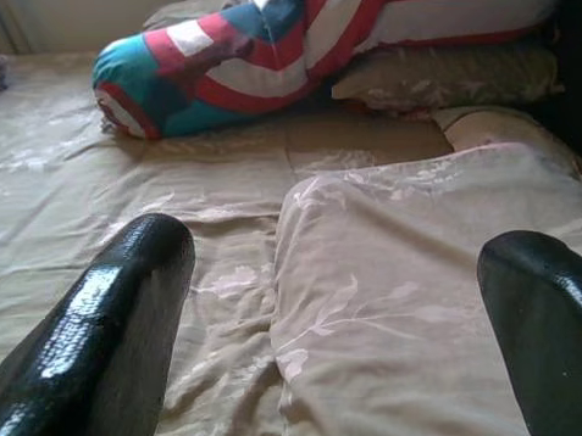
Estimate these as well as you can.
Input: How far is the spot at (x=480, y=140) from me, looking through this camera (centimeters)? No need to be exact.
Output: ~79 centimeters
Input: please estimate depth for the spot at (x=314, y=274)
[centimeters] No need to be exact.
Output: ~51 centimeters
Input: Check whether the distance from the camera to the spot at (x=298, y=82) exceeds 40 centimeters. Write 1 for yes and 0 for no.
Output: 1
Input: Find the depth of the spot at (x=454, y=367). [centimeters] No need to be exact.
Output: ~38 centimeters
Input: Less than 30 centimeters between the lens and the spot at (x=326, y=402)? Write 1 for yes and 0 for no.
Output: 0
